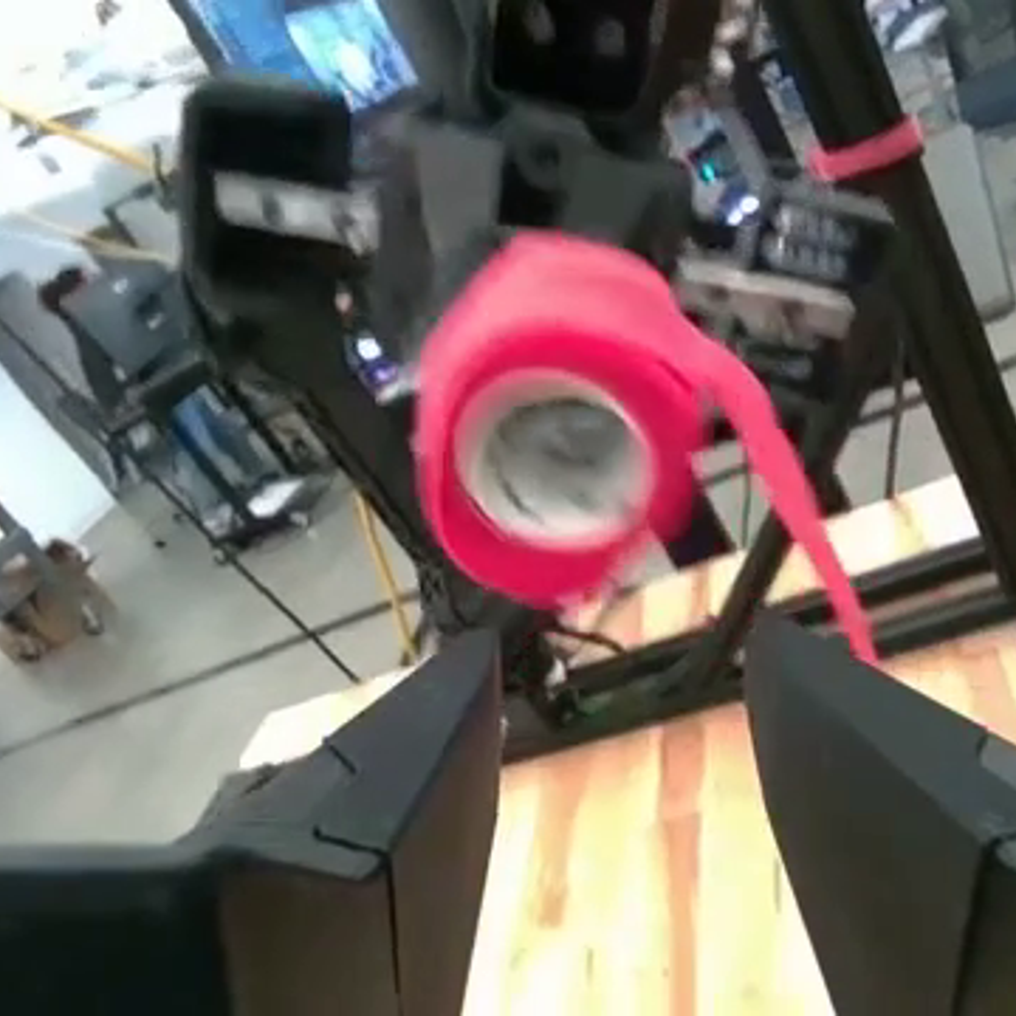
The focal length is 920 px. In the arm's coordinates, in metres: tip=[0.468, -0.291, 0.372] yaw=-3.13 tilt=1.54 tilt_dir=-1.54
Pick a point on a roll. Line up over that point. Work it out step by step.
Roll: at (548, 424)
Where the gripper would land: below the image
Error right in the image ~ 0.001 m
Error up in the image ~ 0.045 m
Image right, in the arm's axes = (cos(yaw), sin(yaw)) = (cos(-3.13), sin(-3.13)) = (-1.000, -0.012)
Image up, in the arm's axes = (-sin(yaw), cos(yaw)) = (0.012, -1.000)
Move = error right * image right + error up * image up = 0.001 * (-1.000, -0.012) + 0.045 * (0.012, -1.000) = (0.000, -0.045) m
New position = tip + move = (0.468, -0.291) + (0.000, -0.045) = (0.468, -0.336) m
Distance to move = sqrt(0.000**2 + (-0.045)**2) = 0.045 m
Lined up before the move (within 0.02 m)? 0.045 >= 0.02, so no
